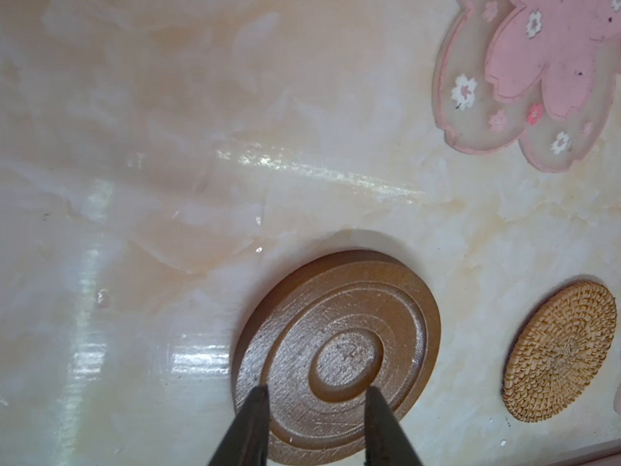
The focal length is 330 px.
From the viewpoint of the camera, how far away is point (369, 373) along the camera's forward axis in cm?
18.1

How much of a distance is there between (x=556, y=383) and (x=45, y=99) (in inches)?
13.38

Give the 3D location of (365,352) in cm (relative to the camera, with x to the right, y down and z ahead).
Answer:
(2.9, 5.8, 17.6)

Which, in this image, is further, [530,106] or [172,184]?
[530,106]

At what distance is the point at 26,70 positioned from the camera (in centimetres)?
9.7

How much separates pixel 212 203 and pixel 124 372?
2.93 inches

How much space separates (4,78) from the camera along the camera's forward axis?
96 mm

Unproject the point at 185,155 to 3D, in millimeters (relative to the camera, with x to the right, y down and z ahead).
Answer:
(-45, -27, 120)

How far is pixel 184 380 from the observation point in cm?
15.1

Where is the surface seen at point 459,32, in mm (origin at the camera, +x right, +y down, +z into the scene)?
(64, -81, 137)

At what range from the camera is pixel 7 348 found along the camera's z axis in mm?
121

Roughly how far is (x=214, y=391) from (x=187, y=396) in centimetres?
1.1

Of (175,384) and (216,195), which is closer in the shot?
(216,195)

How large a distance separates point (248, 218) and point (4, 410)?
0.110m

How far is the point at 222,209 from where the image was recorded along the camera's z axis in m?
0.131

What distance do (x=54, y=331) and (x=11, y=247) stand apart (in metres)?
0.032

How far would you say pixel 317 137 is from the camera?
0.134 metres

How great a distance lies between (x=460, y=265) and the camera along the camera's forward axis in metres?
0.186

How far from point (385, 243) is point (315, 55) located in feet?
0.283

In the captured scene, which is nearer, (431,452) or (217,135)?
(217,135)

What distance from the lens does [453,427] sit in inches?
9.23

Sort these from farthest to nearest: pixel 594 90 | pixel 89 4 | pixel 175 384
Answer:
pixel 594 90, pixel 175 384, pixel 89 4

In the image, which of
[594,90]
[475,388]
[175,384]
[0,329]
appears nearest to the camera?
[0,329]
